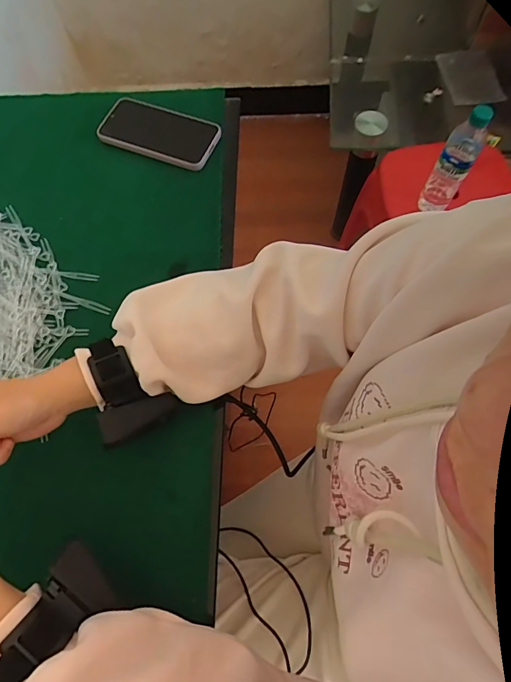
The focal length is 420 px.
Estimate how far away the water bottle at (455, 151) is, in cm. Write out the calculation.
Edges: (485, 104), (431, 211)
Actual size ~ 22.1 cm
Size in the image = sqrt((485 - 431)**2 + (211 - 104)**2) = 120 px
Depth = focal length * actual size / size in the image = 420 * 22.1 / 120 = 77.3 cm
